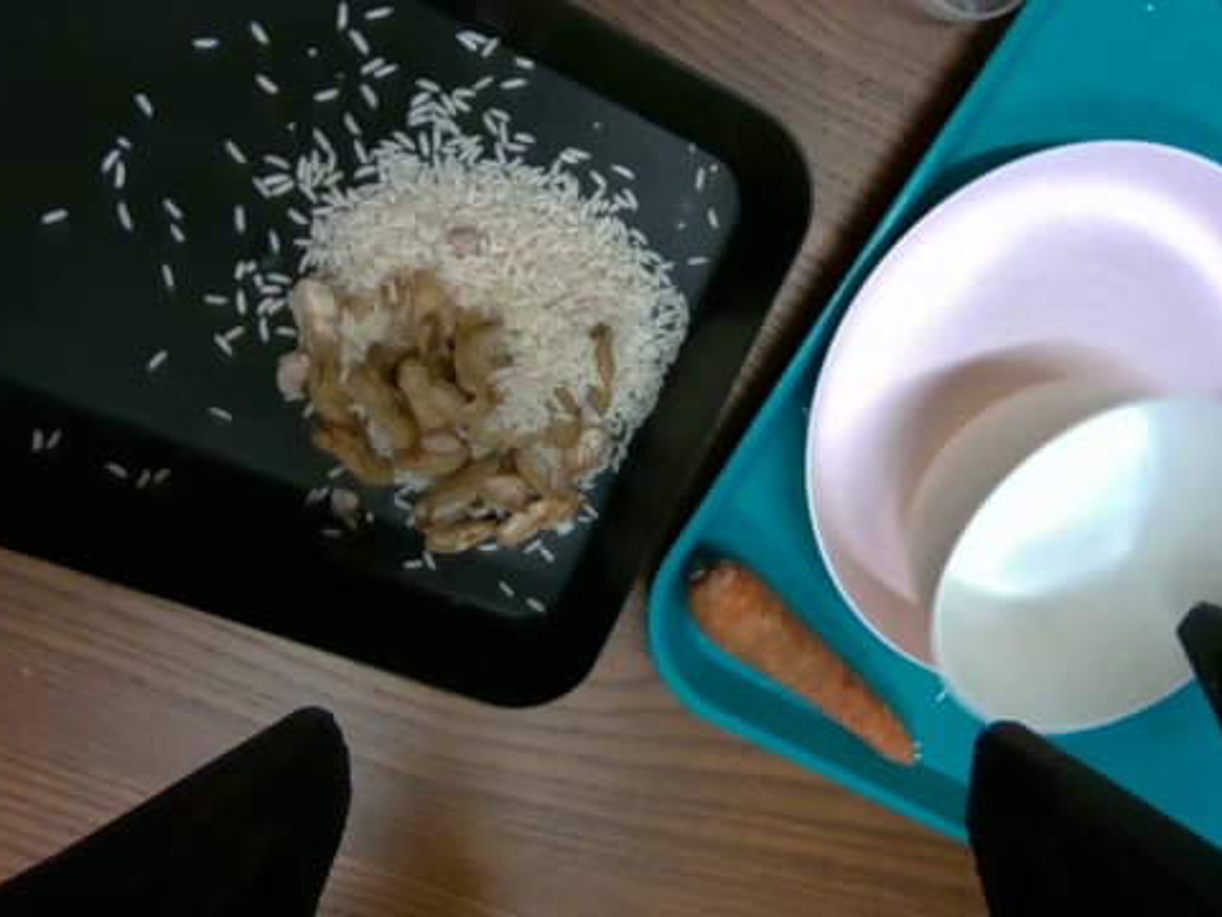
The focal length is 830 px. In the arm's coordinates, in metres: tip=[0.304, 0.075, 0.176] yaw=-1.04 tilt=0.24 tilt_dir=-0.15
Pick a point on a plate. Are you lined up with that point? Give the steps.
Plate: at (1108, 266)
Going straight down, the gripper lands at: (574, 427)
Error right in the picture: about 0.176 m
Error up in the picture: about 0.050 m
Picture right, in the arm's axes = (cos(yaw), sin(yaw)) = (cos(-1.04), sin(-1.04)) = (0.506, -0.862)
Picture up, in the arm's axes = (-sin(yaw), cos(yaw)) = (0.862, 0.506)
Move = error right * picture right + error up * picture up = 0.176 * (0.506, -0.862) + 0.050 * (0.862, 0.506) = (0.132, -0.126) m
New position = tip + move = (0.304, 0.075) + (0.132, -0.126) = (0.436, -0.051) m
Distance to move = sqrt(0.132^2 + (-0.126)^2) = 0.182 m
Lined up (within 0.02 m)? 0.182 >= 0.02, so no
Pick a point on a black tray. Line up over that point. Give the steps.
Black tray: at (11, 314)
Going straight down, the gripper lands at: (574, 427)
Error right in the picture: about -0.159 m
Error up in the picture: about 0.034 m
Picture right, in the arm's axes = (cos(yaw), sin(yaw)) = (cos(-1.04), sin(-1.04)) = (0.506, -0.862)
Picture up, in the arm's axes = (-sin(yaw), cos(yaw)) = (0.862, 0.506)
Move = error right * picture right + error up * picture up = -0.159 * (0.506, -0.862) + 0.034 * (0.862, 0.506) = (-0.051, 0.154) m
New position = tip + move = (0.304, 0.075) + (-0.051, 0.154) = (0.253, 0.229) m
Distance to move = sqrt((-0.051)^2 + 0.154^2) = 0.162 m
Lined up already (within 0.02 m)? 0.162 >= 0.02, so no
